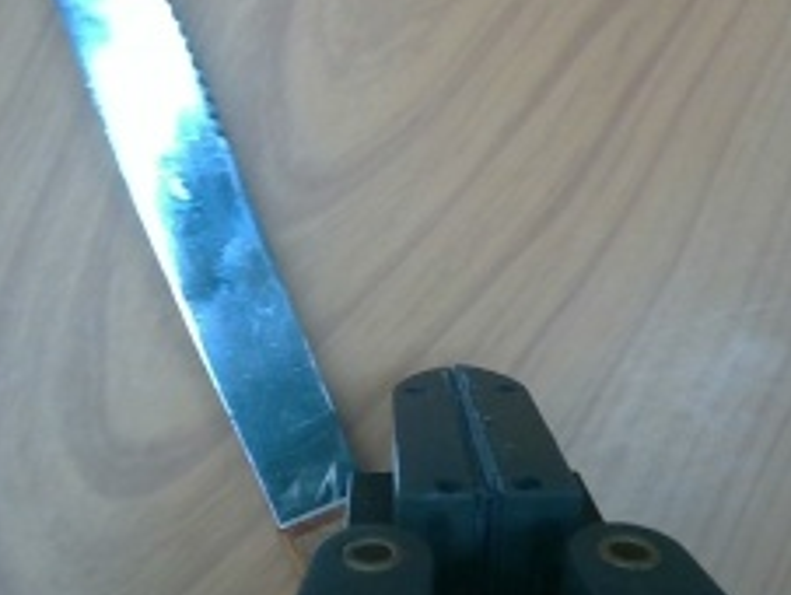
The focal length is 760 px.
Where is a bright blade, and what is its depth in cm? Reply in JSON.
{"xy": [201, 239], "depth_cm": 10.9}
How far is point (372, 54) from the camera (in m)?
0.117
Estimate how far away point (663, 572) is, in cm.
6.6
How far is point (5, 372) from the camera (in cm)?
10.6
